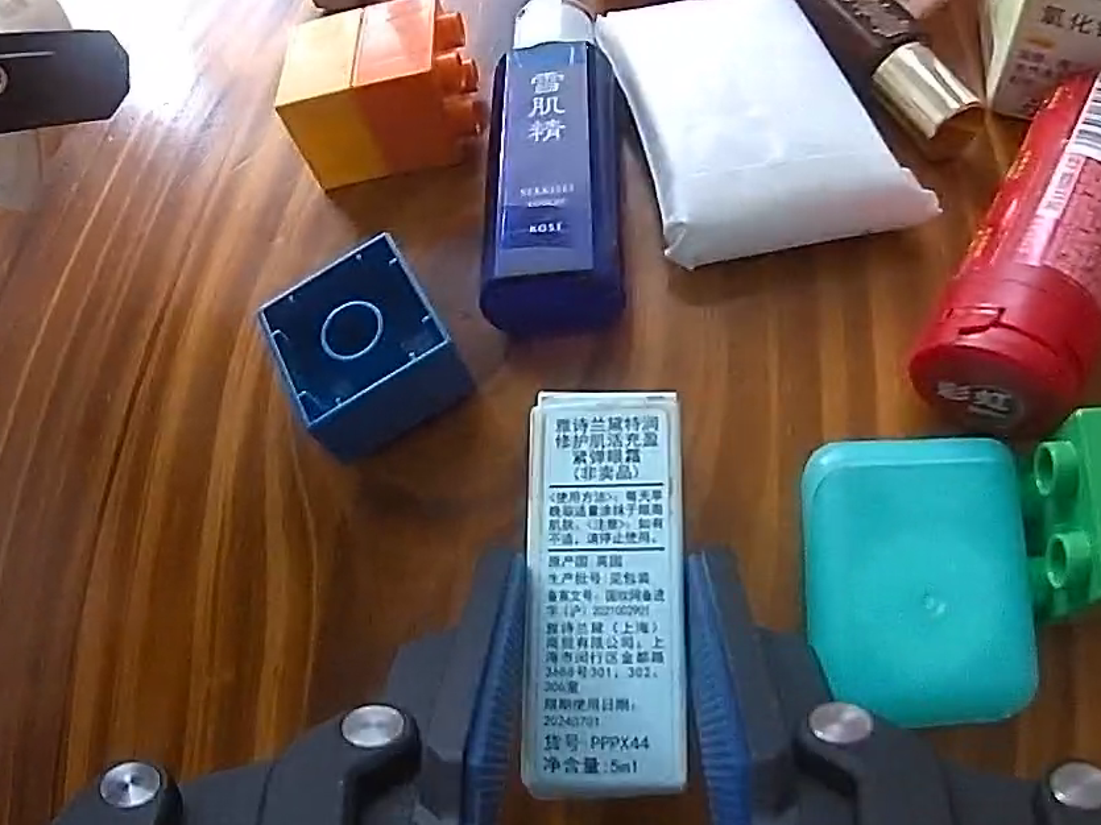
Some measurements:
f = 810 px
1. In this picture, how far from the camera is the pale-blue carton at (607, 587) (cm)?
~11.5 centimeters
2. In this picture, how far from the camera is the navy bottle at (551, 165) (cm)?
~16.1 centimeters
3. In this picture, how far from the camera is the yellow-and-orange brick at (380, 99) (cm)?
~17.1 centimeters
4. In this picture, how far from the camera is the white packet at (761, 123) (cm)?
~16.6 centimeters
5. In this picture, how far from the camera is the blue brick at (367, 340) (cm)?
~15.7 centimeters
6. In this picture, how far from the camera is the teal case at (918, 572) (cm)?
~12.2 centimeters
